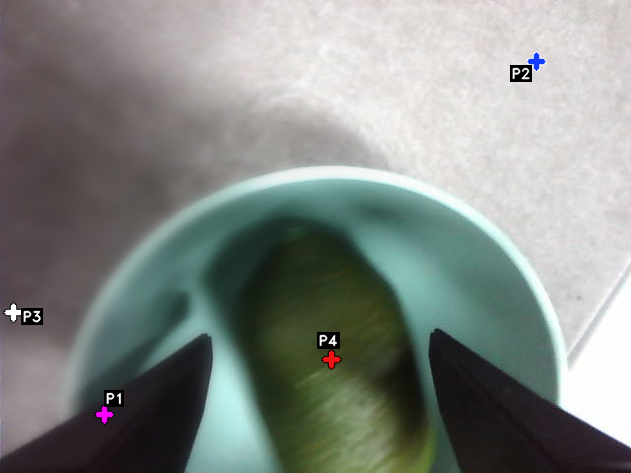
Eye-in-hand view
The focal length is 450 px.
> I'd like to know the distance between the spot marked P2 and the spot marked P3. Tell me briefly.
Looks like 20.3 centimetres.
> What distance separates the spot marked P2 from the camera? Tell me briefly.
Approximately 16.6 centimetres.
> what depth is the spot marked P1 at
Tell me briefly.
About 8.2 centimetres from the camera.
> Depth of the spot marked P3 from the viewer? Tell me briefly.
About 14.9 centimetres from the camera.
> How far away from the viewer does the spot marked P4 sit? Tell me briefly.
Its depth is about 11.0 centimetres.
